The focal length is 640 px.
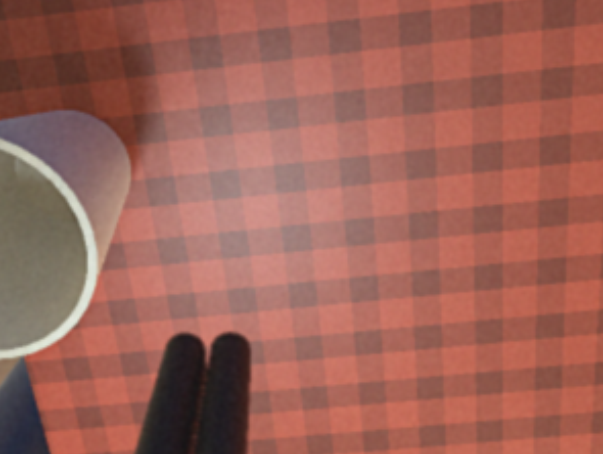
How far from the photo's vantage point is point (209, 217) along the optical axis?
313mm

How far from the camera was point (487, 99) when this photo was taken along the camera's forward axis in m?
0.296

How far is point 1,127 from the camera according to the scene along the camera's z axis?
0.694 ft

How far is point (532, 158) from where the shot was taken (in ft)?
1.005

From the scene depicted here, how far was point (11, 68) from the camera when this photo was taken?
28.6 cm

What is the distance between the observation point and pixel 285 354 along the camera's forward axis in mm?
342
